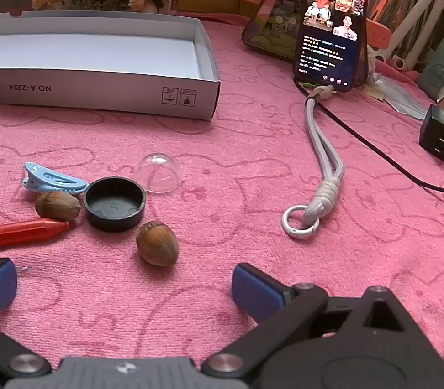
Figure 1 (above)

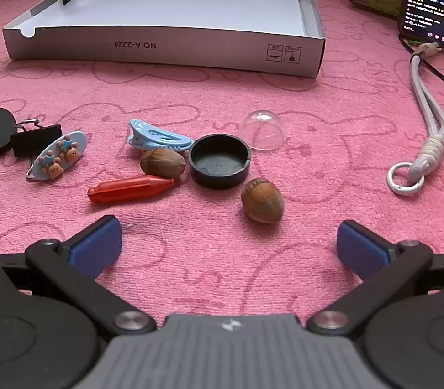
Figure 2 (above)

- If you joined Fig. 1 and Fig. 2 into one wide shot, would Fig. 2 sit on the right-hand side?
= no
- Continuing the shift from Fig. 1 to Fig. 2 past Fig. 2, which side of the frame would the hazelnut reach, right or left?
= right
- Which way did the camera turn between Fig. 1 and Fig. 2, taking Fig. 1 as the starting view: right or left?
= left
